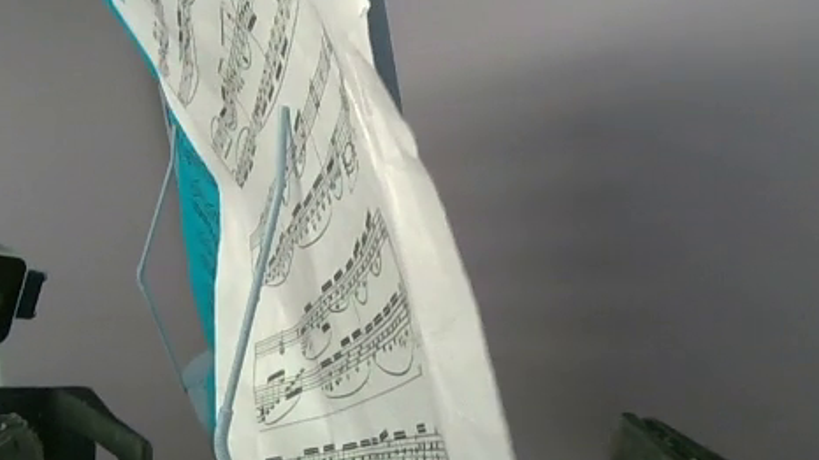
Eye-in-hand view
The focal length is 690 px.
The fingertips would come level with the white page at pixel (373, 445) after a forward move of 2.7 in.
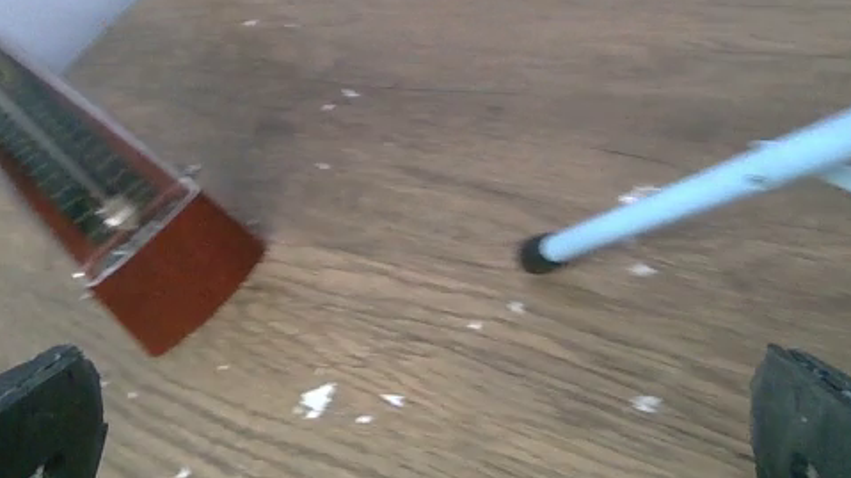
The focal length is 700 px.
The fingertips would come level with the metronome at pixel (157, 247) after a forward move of 9.9 in.
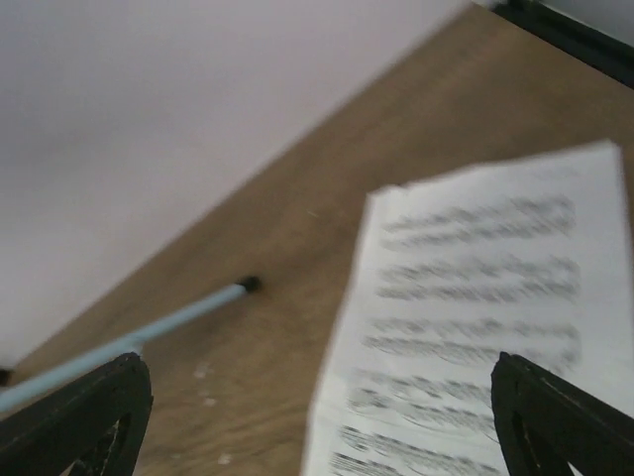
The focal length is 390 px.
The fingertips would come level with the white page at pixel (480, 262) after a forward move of 7.8 in.
